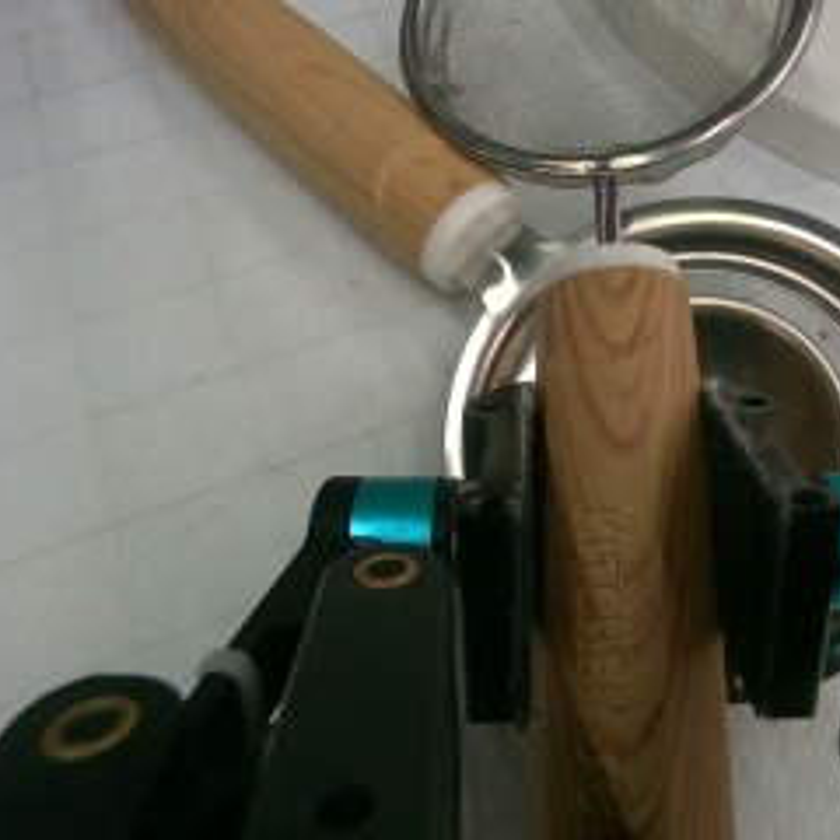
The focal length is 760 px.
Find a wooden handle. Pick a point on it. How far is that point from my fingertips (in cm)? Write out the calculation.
Where the fingertips would meet: pixel (596, 476), depth ~ 11.2 cm
Wooden handle: pixel (631, 677), depth ~ 7.3 cm
Forward = object depth - fingertip depth = 7.3 - 11.2 = -3.9 cm
Right of the fingertips ~ 0.0 cm
Down from the fingertips ~ 1.7 cm
Straight-line distance = sqrt(forward**2 + right**2 + down**2) = sqrt((-3.9)**2 + 0.0**2 + 1.7**2) = 4.3 cm
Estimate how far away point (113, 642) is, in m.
0.11
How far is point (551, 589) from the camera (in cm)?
7.9
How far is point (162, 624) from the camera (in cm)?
10.7
